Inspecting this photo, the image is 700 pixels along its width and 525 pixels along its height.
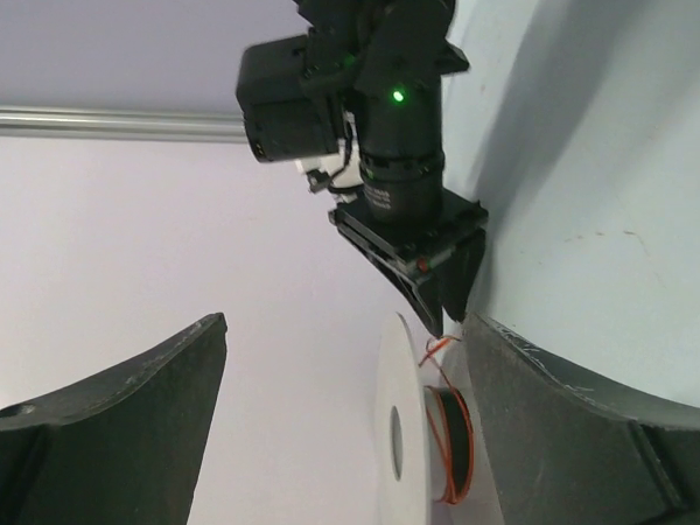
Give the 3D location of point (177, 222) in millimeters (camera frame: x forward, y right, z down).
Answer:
(569, -215, -50)

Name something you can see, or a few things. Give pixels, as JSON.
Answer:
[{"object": "cable", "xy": [462, 433]}, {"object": "spool", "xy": [397, 439]}]

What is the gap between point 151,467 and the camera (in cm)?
9.2

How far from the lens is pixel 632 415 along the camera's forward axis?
0.217 ft

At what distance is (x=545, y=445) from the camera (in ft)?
0.289

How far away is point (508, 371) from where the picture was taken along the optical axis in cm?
10.9

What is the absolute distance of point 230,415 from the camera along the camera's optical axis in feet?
1.436

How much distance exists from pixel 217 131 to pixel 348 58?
0.464 metres

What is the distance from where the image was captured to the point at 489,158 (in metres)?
0.335

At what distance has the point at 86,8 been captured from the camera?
0.524m

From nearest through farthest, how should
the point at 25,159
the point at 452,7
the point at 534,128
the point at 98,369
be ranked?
the point at 452,7
the point at 534,128
the point at 98,369
the point at 25,159

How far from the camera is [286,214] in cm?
58.8

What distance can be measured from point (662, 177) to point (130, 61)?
61.4cm

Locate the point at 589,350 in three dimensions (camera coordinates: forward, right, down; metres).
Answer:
(0.209, 0.111, 0.041)

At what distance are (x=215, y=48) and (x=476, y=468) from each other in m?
0.549

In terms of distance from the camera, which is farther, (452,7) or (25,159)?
(25,159)

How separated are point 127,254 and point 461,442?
42.2 cm

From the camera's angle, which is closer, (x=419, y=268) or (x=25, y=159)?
(x=419, y=268)
